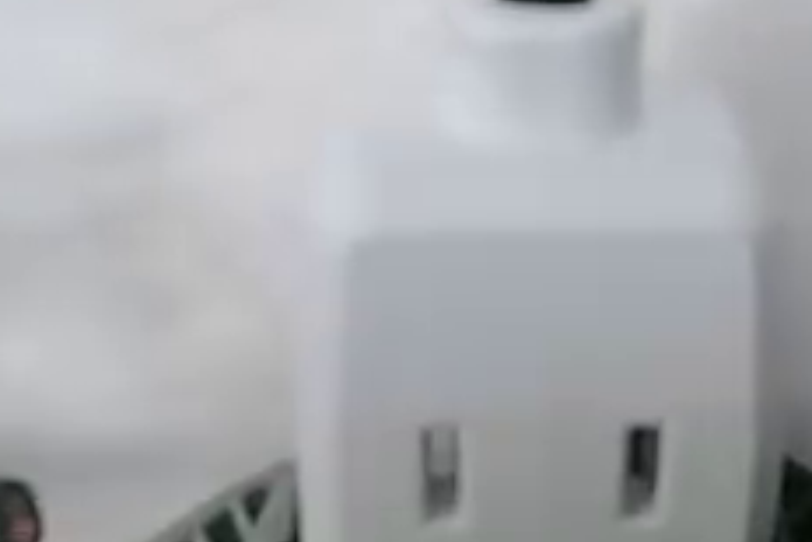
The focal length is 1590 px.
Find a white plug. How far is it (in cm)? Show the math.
Location: (537, 463)
Edges: (301, 411), (760, 401)
Size in pixels = √((760 − 301)² + (411 − 401)²) = 459 px
Physical size ≈ 2.9 cm
Depth = focal length × physical size ÷ size in pixels = 1590 × 2.9 ÷ 459 = 10.0 cm
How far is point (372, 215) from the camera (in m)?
0.098
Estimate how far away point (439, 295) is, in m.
0.098
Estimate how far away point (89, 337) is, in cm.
14.9
